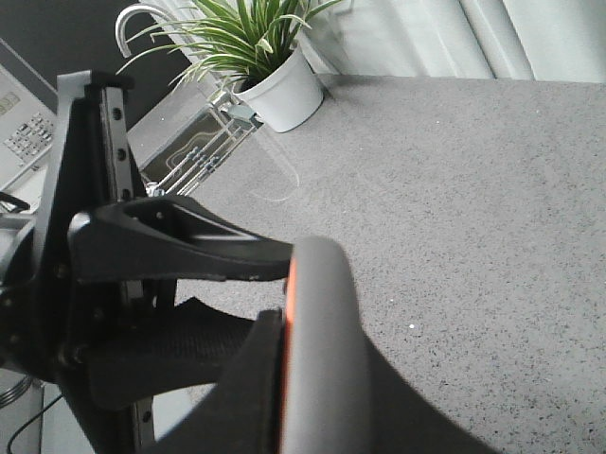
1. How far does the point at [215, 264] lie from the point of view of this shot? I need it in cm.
About 17 cm
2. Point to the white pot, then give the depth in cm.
[276, 85], 98 cm
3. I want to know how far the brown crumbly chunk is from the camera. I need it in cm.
No brown crumbly chunk in view
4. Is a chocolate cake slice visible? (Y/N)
N
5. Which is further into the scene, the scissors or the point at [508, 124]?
Not in view
